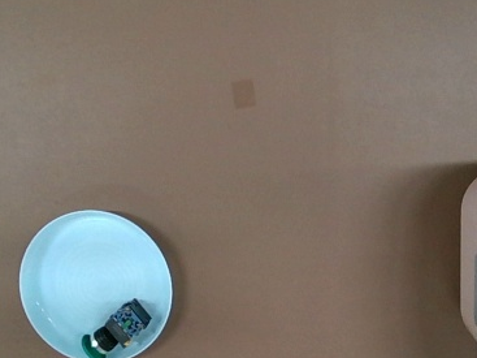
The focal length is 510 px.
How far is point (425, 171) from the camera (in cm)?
54.3
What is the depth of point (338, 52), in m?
0.533
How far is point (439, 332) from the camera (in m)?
0.567
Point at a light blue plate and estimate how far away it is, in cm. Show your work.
Position in the image: (66, 272)
Edges: (20, 287), (172, 287)
Size in pixels = 172 - 20 = 152 px
Actual size ≈ 18.5 cm
Depth = focal length × actual size / size in pixels = 510 × 18.5 / 152 = 62.1 cm
